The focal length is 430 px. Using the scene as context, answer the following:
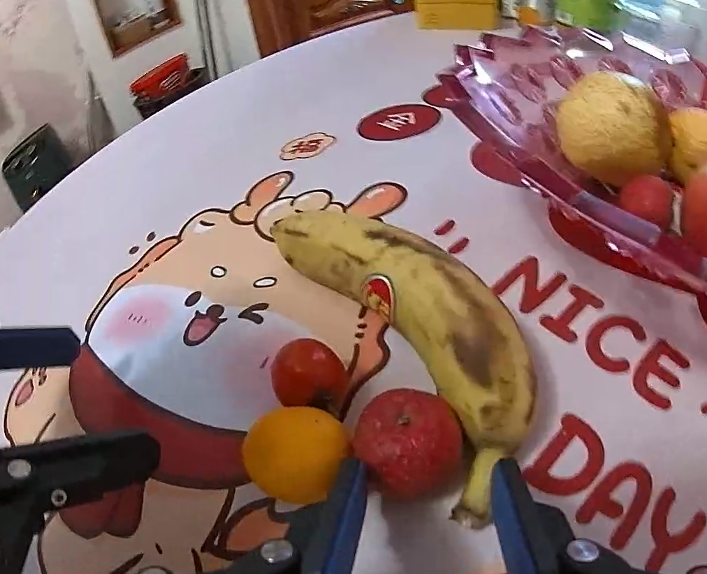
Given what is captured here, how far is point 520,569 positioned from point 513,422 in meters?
0.053

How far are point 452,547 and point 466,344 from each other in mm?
64

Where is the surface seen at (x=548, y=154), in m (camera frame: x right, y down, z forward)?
(0.099, -0.074, 0.202)

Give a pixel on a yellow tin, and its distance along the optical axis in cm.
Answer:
(455, 8), 43.9 cm

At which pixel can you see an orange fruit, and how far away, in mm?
[295,454], 115 mm

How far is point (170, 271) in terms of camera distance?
22.6cm

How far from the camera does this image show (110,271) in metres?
0.242

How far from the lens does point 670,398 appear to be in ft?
0.410

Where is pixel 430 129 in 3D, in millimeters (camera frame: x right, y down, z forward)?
(48, -109, 275)

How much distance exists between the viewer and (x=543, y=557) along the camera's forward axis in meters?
0.063

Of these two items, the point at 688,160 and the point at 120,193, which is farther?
the point at 120,193

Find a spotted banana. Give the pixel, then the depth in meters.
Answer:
[427, 311], 0.136 meters

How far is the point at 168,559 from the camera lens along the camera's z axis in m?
0.123

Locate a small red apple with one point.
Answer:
[407,444]

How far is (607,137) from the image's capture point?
6.70 inches

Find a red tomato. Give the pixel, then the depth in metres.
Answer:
(308,372), 0.138 metres

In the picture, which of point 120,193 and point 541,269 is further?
point 120,193

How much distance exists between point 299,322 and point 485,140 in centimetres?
10.4

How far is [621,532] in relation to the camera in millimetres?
99

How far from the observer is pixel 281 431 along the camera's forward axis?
121 mm

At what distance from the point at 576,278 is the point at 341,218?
0.344 ft

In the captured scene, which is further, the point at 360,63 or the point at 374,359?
the point at 360,63
